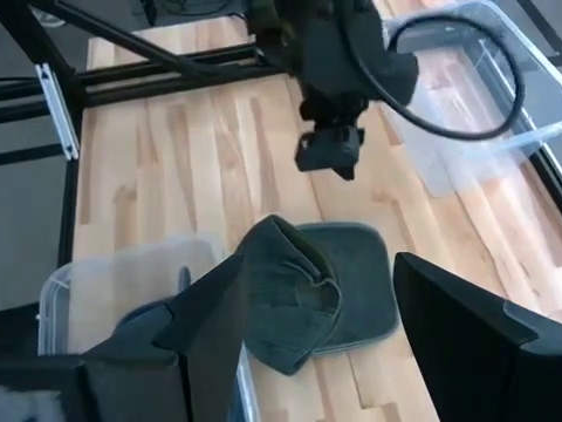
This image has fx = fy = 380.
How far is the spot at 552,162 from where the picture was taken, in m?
0.571 m
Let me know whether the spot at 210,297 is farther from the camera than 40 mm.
yes
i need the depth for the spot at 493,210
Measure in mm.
560 mm
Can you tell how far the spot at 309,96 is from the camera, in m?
0.363 m
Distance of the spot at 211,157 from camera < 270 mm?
no
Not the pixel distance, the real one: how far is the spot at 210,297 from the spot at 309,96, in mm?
315 mm
